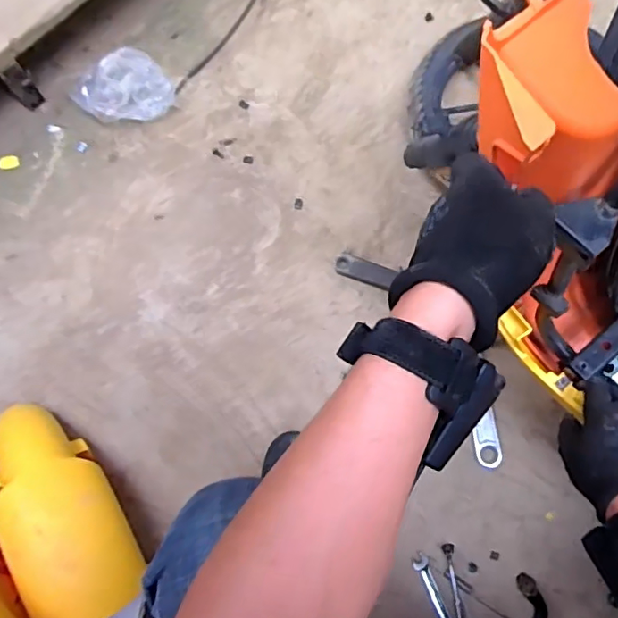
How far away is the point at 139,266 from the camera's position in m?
0.898

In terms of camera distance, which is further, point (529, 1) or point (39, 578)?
point (39, 578)

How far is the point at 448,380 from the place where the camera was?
0.258 m

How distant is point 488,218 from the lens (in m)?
0.277

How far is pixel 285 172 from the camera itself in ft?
3.075

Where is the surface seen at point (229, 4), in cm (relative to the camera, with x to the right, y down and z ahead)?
(-14.4, -56.1, 106.2)

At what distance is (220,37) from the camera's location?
40.69 inches

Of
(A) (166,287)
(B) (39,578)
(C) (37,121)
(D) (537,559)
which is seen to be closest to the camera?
(B) (39,578)

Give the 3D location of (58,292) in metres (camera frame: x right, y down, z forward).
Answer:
(-0.392, -0.023, 0.897)

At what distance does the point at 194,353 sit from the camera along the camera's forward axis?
851 millimetres

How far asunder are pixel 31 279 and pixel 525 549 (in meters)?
0.853

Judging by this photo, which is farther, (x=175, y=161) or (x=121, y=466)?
(x=175, y=161)

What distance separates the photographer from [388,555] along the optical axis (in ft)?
0.832

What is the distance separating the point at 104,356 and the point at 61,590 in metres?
0.336

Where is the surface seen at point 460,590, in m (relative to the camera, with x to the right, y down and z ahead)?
(0.207, 0.385, 0.701)

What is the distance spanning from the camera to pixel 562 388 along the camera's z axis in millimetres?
575

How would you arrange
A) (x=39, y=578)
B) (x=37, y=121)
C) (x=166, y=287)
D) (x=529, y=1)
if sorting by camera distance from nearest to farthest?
(x=529, y=1) < (x=39, y=578) < (x=166, y=287) < (x=37, y=121)

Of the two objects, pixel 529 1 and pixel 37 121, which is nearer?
pixel 529 1

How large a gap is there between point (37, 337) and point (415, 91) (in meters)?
0.719

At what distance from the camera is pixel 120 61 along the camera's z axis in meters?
0.992

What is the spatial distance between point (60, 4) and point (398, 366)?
3.226 ft

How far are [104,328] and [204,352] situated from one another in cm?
15.9

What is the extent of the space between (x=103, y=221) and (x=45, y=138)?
0.206 metres
